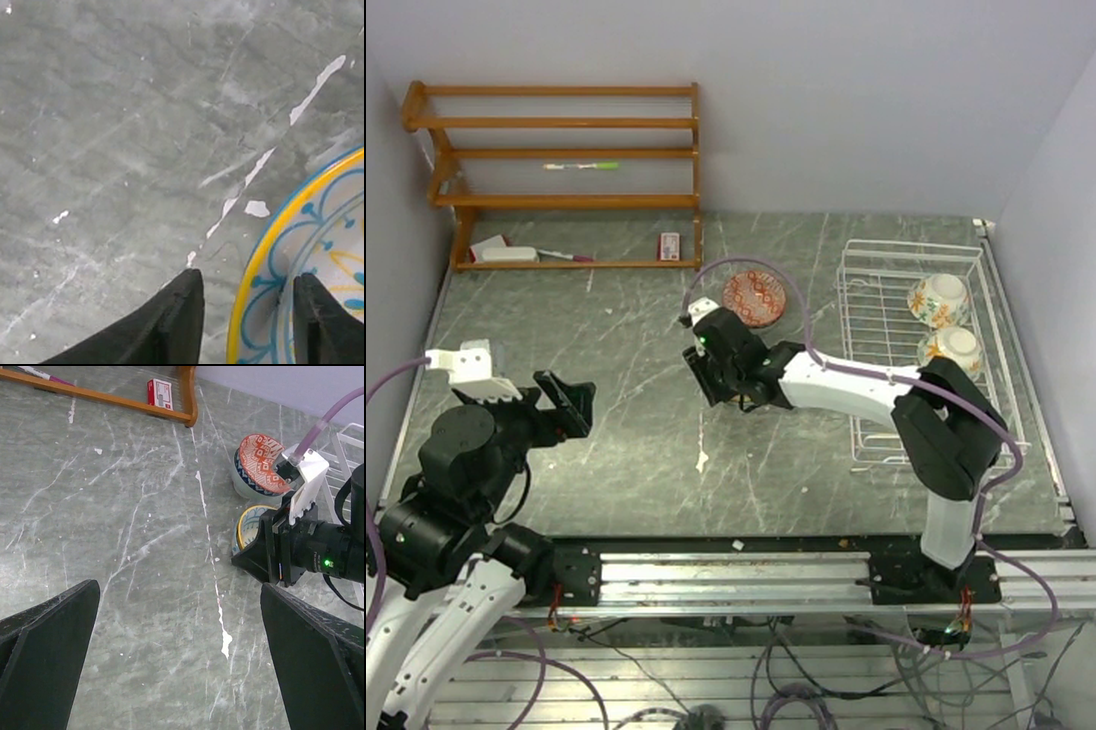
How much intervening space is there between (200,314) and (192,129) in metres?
0.075

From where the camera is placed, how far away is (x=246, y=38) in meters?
0.188

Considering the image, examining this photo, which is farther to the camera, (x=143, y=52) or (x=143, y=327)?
(x=143, y=52)

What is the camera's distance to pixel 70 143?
20.2 cm

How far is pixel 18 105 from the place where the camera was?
204 millimetres

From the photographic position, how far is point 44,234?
0.206 m

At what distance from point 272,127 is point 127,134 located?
0.054 m

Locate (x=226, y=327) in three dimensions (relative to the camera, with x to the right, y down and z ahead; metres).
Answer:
(0.017, 0.057, 0.198)

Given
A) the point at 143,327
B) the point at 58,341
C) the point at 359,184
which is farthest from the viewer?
the point at 58,341

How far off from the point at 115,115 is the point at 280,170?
2.52 inches

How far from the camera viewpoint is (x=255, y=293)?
5.12 inches

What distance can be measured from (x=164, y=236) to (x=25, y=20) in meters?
0.093

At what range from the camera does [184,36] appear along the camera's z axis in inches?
7.54

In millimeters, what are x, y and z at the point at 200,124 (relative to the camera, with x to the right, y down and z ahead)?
(7, -21, 193)

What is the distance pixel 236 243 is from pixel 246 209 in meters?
0.014

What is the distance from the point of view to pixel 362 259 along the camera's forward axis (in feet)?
0.532

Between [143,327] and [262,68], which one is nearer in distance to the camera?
[143,327]

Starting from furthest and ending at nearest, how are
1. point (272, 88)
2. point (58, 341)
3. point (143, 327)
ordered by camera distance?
1. point (58, 341)
2. point (272, 88)
3. point (143, 327)

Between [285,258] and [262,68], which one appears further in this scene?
[262,68]

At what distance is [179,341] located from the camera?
11.1 centimetres

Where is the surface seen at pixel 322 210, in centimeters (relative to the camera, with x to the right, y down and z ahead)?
(3.6, 0.7, 13.0)

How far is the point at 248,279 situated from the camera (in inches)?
4.99

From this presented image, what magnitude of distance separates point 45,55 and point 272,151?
3.52 inches
